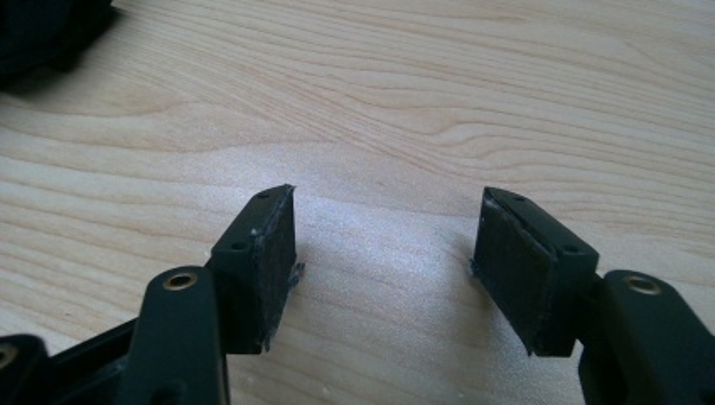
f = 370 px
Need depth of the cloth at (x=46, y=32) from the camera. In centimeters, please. 12.9
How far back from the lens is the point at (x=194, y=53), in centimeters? 15.2
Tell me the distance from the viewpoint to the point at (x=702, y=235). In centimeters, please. 11.1
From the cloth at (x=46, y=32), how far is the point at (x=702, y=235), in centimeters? 22.7
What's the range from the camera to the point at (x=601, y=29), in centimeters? 16.0
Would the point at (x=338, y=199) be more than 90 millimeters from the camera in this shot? Yes
